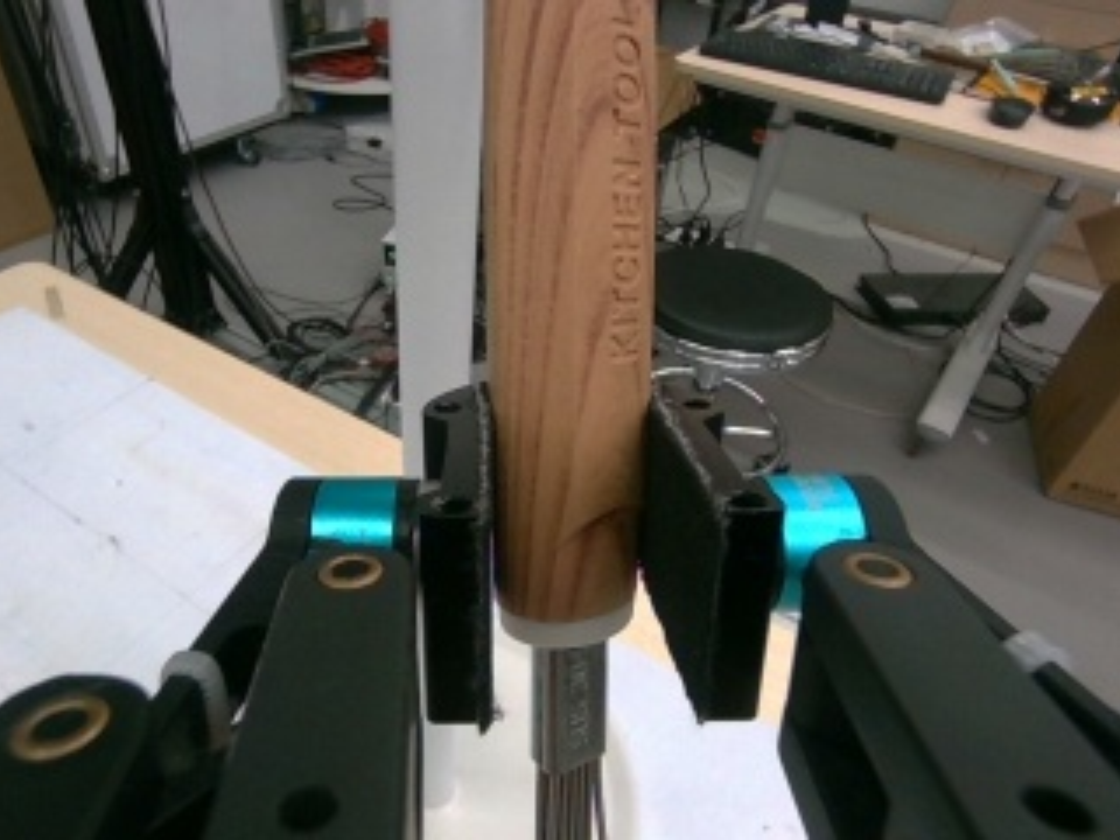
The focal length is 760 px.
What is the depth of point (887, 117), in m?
1.26
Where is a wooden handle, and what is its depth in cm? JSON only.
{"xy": [572, 47], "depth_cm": 8.6}
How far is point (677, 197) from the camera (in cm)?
240.0
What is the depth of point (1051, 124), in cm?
123.8
